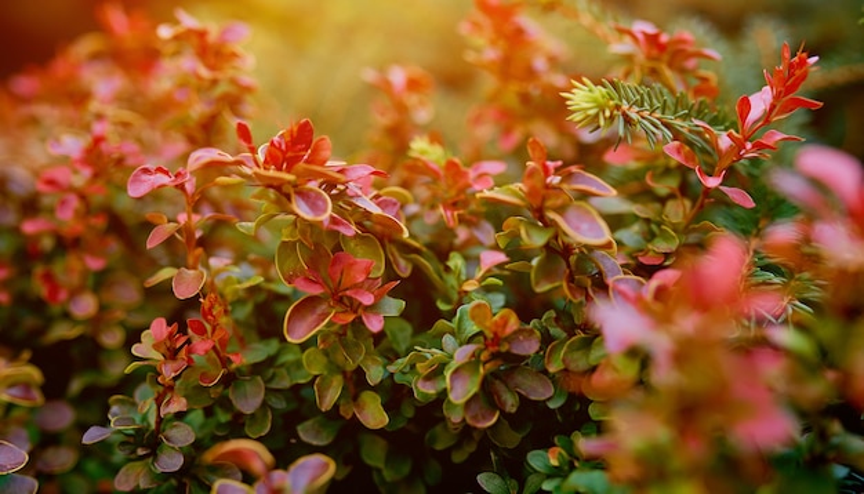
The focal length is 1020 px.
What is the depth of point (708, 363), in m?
0.253
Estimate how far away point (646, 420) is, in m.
0.258
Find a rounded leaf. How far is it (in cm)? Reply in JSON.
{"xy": [242, 456], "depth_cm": 27.9}
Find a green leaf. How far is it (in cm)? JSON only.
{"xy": [583, 224], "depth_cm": 33.2}
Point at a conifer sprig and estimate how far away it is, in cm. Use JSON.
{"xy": [639, 112], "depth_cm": 34.5}
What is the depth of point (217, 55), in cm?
43.5
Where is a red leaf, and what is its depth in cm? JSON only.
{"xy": [587, 184], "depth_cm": 34.8}
